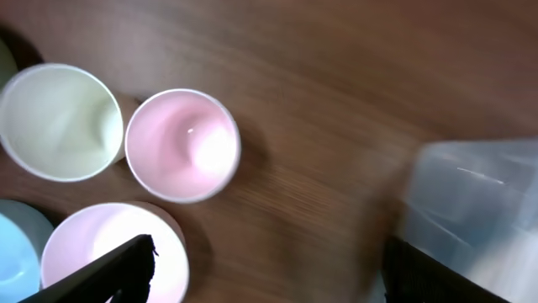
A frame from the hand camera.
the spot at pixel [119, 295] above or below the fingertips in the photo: Below.
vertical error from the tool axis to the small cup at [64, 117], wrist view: 0.1 centimetres up.
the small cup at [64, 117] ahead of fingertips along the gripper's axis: 13.8 centimetres.
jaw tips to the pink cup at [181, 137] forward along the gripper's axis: 17.2 centimetres.
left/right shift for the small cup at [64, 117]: 16.6 centimetres left.
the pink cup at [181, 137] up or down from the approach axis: Down.
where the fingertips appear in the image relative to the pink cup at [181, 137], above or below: Below.
